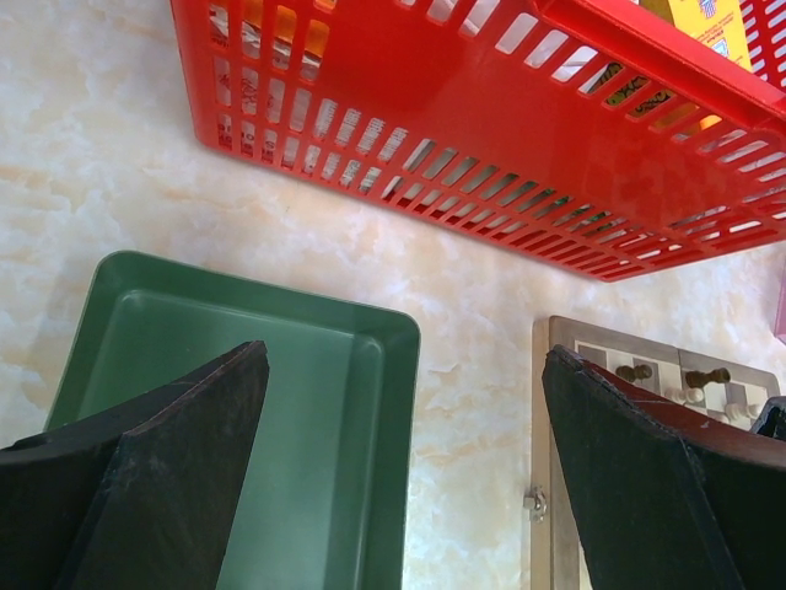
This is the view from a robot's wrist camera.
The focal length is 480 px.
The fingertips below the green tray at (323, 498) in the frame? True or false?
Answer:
false
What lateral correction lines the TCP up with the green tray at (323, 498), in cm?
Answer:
left: 4.9 cm
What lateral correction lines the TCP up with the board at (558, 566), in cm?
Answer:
right: 10.9 cm
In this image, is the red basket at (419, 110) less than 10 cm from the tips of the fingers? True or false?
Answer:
false
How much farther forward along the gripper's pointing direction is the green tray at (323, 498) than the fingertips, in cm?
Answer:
around 1.5 cm
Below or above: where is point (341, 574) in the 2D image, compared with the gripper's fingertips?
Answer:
below
